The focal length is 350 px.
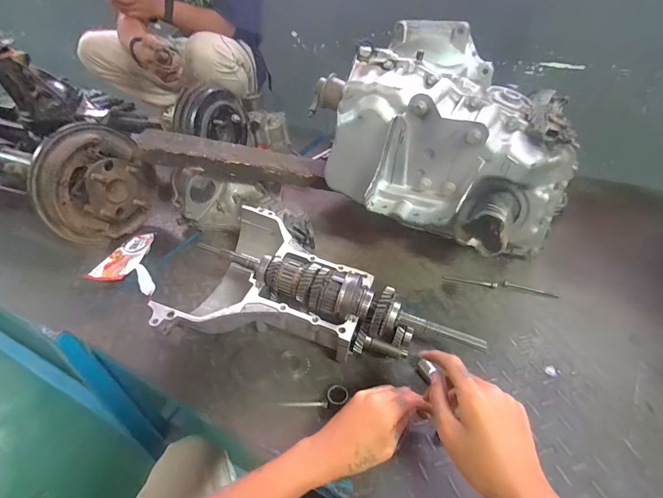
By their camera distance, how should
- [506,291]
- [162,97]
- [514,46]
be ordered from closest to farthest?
1. [506,291]
2. [162,97]
3. [514,46]

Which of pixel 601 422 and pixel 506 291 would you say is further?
pixel 506 291

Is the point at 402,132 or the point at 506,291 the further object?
the point at 506,291

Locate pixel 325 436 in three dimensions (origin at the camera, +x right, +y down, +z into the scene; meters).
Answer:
(-0.007, 0.233, 0.434)

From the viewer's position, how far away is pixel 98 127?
769mm

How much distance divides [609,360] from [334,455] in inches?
18.62

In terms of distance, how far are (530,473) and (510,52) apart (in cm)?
205.3

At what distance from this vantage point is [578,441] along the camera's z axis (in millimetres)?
476

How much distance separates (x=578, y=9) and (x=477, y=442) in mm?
2131

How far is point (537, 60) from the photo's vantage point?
177.6 cm

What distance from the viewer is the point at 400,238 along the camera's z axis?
827 millimetres

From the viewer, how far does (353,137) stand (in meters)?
0.657

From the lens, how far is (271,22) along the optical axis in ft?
7.377

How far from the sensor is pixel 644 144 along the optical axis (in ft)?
5.242

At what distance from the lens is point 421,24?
0.717 metres

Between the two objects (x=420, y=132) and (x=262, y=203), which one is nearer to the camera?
(x=420, y=132)

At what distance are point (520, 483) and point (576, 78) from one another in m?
2.073

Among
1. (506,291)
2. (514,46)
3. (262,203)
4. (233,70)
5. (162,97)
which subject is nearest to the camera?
(506,291)

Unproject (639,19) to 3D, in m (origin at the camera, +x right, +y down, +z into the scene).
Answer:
(1.363, -1.014, 1.546)

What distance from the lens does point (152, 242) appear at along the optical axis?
0.828 metres

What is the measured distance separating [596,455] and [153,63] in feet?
3.365

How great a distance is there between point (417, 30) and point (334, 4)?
72.23 inches

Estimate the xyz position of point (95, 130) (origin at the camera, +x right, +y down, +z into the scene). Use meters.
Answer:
(-0.513, -0.258, 0.760)
